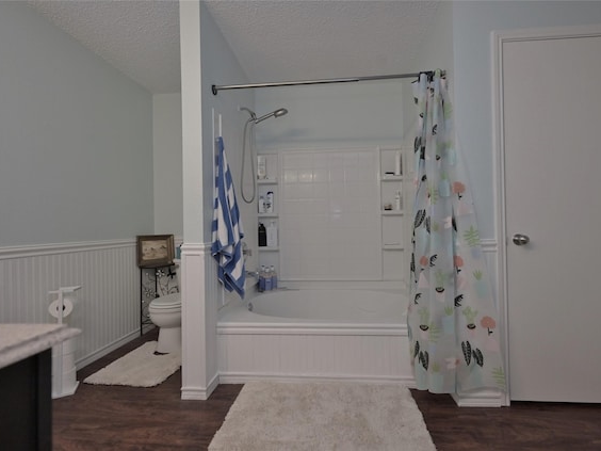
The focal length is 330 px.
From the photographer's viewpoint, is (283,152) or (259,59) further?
(283,152)

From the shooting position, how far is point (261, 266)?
330 cm

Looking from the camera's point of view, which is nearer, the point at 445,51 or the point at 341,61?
the point at 445,51

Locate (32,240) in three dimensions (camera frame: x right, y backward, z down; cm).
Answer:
(-169, -215, 9)

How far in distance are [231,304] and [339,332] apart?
0.85m

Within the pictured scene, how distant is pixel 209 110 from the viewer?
2.10 metres

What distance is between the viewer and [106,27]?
7.57ft

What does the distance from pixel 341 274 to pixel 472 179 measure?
1666mm

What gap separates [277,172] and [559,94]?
2.27m

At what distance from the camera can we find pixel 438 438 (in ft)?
5.04

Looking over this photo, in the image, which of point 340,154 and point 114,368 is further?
point 340,154

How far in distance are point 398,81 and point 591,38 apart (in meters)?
1.63

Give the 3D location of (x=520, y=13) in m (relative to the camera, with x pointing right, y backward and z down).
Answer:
(1.25, -1.78, -1.20)

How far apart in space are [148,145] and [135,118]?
28cm

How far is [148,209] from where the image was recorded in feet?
11.0

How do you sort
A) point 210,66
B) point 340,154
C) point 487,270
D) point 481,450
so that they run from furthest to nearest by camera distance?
point 340,154, point 210,66, point 487,270, point 481,450

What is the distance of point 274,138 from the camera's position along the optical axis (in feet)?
10.9

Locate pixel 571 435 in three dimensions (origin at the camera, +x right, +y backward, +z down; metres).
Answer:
(1.32, -1.52, 1.02)

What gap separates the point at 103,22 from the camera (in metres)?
2.26

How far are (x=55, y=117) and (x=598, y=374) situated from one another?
3.73 m

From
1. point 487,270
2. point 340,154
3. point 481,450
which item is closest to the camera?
point 481,450

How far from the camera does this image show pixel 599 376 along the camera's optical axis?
1.73m

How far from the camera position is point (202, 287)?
1.99 meters
